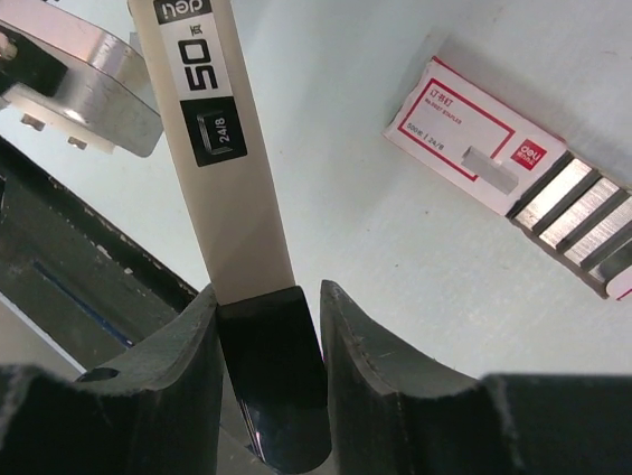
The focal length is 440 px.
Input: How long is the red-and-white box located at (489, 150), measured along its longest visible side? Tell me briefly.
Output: Around 6.5 centimetres, longest side.
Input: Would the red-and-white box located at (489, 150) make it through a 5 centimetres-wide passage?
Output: yes
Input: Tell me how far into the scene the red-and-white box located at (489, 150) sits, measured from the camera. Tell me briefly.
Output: About 18.8 centimetres from the camera.
